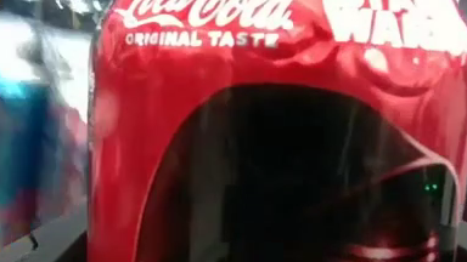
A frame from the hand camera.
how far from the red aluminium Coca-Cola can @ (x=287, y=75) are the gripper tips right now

6.1 centimetres.

